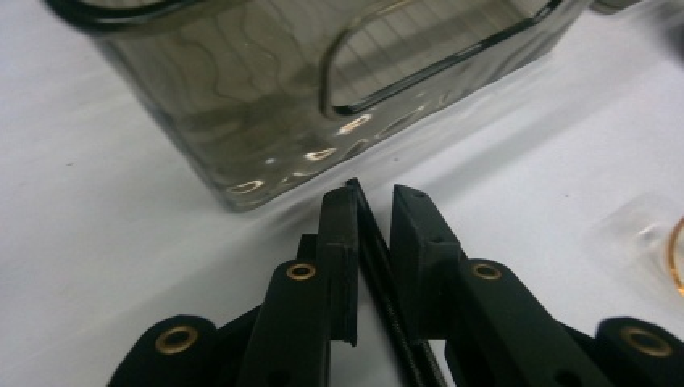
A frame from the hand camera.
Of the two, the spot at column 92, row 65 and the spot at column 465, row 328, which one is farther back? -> The spot at column 92, row 65.
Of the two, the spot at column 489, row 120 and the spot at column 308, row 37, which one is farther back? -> The spot at column 489, row 120.
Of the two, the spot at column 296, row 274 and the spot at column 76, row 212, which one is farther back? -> The spot at column 76, row 212.
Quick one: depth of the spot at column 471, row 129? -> 13.1 centimetres.
